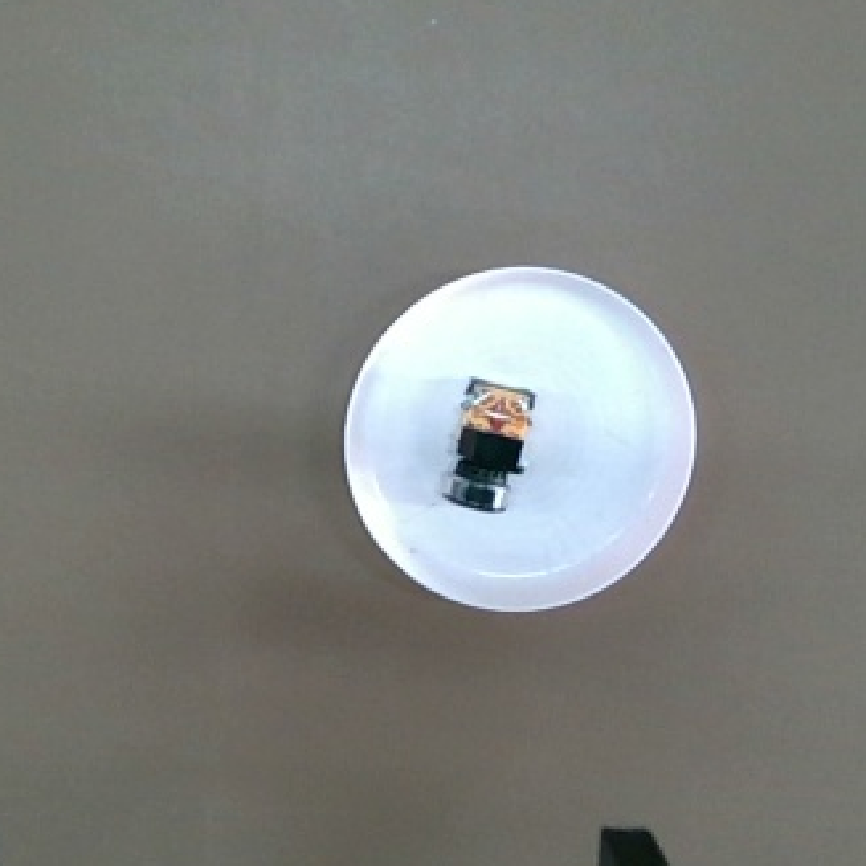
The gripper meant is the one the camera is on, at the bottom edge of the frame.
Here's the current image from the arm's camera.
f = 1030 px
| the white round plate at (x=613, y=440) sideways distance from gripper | 14 cm to the right |
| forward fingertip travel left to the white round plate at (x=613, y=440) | 40 cm |
